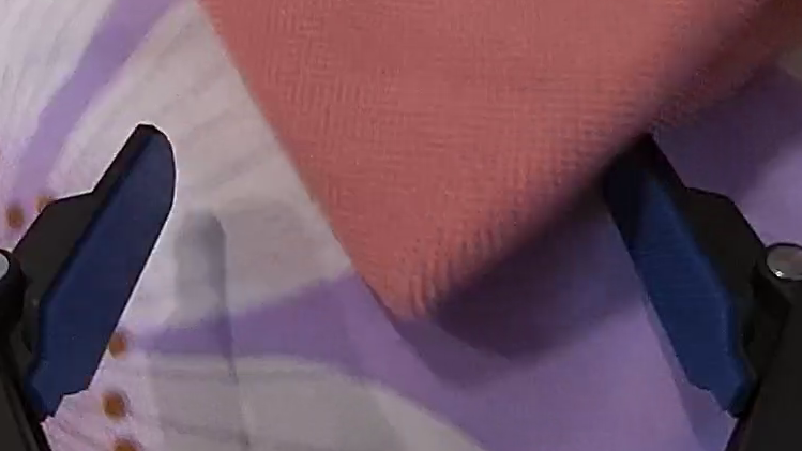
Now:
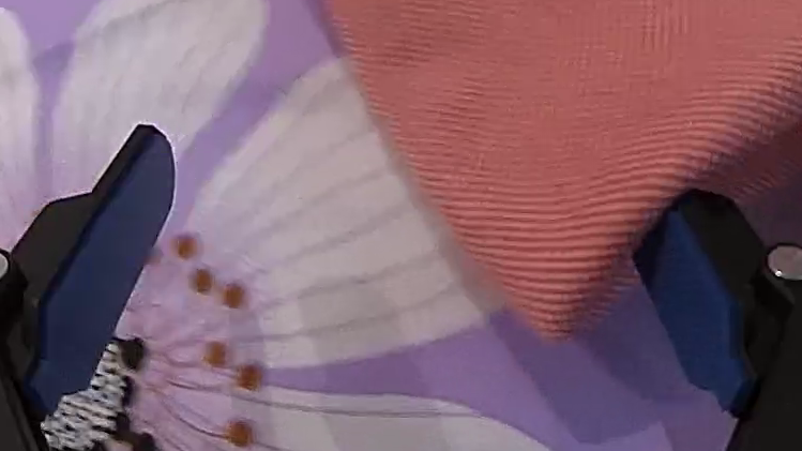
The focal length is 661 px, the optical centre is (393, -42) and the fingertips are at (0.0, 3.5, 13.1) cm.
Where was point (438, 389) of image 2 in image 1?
[311, 347]
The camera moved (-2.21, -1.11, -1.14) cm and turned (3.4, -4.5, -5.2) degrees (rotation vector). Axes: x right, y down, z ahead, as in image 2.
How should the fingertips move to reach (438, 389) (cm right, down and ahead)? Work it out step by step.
Same point in image 1: (311, 347)
Lens distortion: too large to triangulate
Depth by eye ≈ 10.9 cm
Right of the camera ≈ 0.9 cm
Down from the camera ≈ 8.4 cm
Offset = (right, down, depth) - fingertips = (0.9, 8.4, 10.9) - (0.0, 3.5, 13.1) = (0.9, 4.9, -2.2) cm
Between the fingers? no
